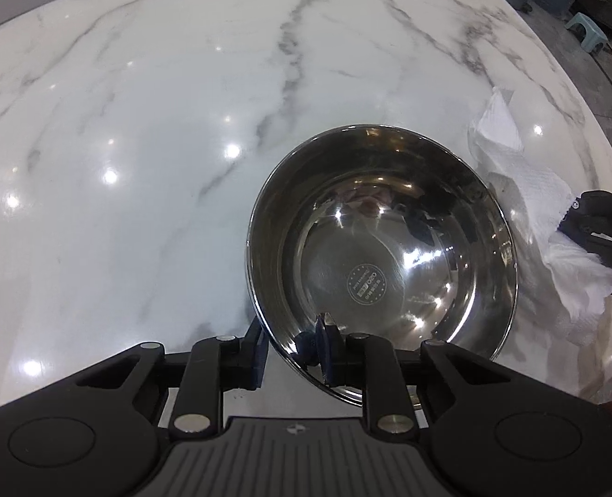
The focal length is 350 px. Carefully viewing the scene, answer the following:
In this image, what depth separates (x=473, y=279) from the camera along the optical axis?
174mm

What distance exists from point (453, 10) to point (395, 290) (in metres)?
0.37

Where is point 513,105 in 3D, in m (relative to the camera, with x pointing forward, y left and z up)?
(0.282, -0.210, 0.141)

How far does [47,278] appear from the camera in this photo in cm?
17.5

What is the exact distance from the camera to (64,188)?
195 mm

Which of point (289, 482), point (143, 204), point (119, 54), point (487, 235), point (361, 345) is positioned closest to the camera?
point (289, 482)

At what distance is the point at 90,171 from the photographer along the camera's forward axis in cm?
20.1

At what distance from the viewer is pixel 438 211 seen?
180mm

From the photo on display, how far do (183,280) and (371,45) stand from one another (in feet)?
0.84

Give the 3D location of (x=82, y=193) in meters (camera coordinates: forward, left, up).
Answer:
(0.196, 0.150, 0.036)

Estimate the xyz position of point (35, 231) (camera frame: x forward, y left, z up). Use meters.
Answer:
(0.183, 0.183, 0.011)

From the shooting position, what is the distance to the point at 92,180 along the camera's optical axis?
200mm

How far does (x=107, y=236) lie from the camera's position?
0.623 feet

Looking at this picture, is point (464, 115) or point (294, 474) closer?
point (294, 474)

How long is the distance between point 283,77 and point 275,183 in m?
0.14

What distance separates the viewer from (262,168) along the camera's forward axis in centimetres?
21.8

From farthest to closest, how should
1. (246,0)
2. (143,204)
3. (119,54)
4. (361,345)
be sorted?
(246,0) > (119,54) > (143,204) > (361,345)

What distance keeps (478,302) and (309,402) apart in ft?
0.35

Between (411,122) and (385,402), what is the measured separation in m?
0.23

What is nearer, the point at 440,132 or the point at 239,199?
the point at 239,199

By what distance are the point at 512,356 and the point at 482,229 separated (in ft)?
0.34

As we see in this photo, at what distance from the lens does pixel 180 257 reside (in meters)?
0.19
